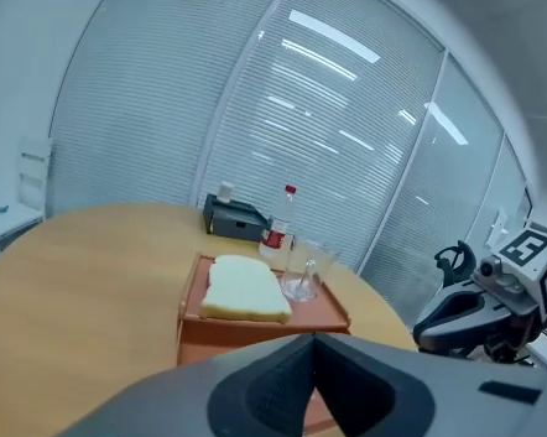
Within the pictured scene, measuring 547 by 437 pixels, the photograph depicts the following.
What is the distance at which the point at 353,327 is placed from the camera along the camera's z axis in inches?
13.70

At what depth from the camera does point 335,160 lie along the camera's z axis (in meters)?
0.958

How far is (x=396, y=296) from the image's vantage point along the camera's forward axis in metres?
1.245

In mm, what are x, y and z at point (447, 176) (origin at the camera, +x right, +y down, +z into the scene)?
(1255, -352, 1007)

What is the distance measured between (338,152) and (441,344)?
984 mm

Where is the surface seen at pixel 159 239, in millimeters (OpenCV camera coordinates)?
(-305, 50, 470)

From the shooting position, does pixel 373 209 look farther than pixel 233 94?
Yes

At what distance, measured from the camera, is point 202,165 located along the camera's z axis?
915mm

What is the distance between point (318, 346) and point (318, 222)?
977mm

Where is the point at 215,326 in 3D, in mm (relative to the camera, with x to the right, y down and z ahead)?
(-73, 127, 203)

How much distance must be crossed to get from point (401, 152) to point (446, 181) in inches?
19.70

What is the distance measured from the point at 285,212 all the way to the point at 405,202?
0.953 metres

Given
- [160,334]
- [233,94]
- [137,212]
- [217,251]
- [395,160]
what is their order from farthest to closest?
[395,160] → [233,94] → [137,212] → [217,251] → [160,334]

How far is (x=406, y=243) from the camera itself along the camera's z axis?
43.99 inches

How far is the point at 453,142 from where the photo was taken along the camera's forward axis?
0.947m

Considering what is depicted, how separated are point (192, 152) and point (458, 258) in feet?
4.486

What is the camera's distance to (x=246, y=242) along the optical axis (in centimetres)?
65.3

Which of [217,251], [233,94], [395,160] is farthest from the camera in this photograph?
[395,160]

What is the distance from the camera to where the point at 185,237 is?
1.751 ft

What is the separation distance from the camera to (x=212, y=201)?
721mm

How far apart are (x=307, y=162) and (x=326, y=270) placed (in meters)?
0.779

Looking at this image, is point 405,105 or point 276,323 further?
point 405,105

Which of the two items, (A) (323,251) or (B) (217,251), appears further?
(B) (217,251)
